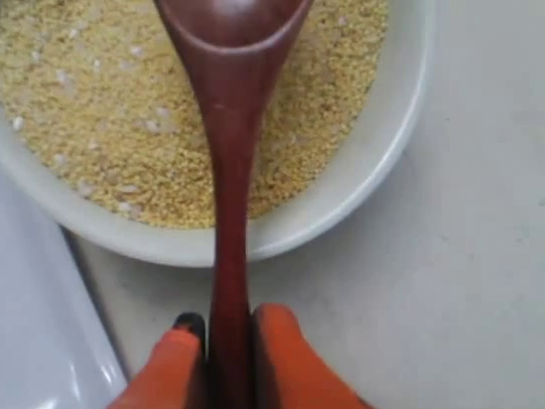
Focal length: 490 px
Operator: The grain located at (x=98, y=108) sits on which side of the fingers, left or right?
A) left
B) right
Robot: A
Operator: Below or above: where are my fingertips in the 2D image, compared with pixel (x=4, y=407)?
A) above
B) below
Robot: A
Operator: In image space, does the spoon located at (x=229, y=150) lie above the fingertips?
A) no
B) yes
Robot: B
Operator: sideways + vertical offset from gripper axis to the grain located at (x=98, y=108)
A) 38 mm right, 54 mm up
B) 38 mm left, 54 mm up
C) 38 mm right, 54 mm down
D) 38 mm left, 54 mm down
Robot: B
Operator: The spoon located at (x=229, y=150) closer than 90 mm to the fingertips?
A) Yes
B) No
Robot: A
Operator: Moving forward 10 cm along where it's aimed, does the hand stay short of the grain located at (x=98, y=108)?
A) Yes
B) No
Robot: B
